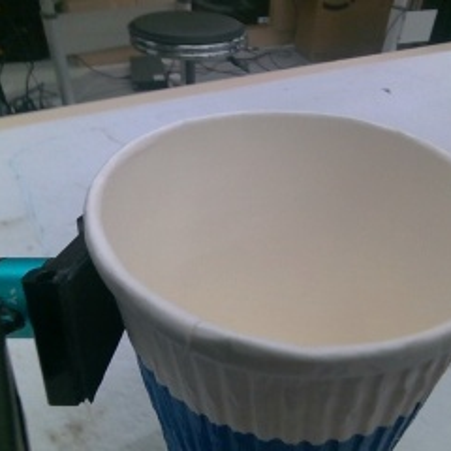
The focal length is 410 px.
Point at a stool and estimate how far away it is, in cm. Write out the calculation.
Location: (192, 36)
Opposite edges: (134, 47), (241, 47)
Apparent span = 241 − 134 = 107 px
Real span ≈ 27.7 cm
Distance from the camera = focal length × real span ÷ apparent span = 410 × 27.7 ÷ 107 = 106.1 cm
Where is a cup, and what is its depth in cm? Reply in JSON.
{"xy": [280, 202], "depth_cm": 10.1}
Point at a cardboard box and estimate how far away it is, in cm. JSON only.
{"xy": [342, 25], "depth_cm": 246.9}
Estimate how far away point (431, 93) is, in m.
0.418
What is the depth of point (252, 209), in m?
0.103
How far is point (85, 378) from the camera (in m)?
0.079
